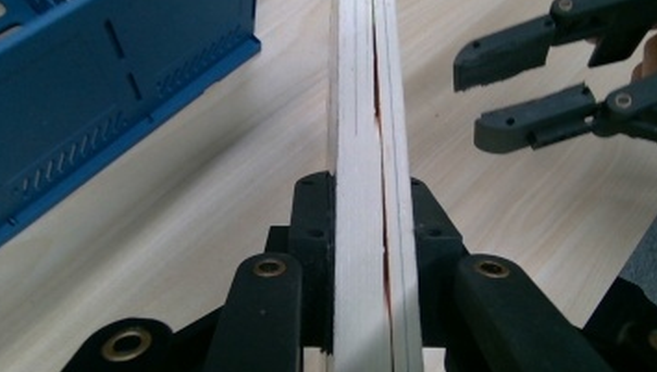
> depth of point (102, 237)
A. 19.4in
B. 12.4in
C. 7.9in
C
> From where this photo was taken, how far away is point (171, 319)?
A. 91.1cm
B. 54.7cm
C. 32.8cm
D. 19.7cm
D
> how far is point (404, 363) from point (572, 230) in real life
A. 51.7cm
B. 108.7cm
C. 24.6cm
C
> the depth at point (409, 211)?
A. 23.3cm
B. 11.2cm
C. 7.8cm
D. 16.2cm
C
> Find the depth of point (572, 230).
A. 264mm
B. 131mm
A
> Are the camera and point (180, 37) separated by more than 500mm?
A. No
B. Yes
A
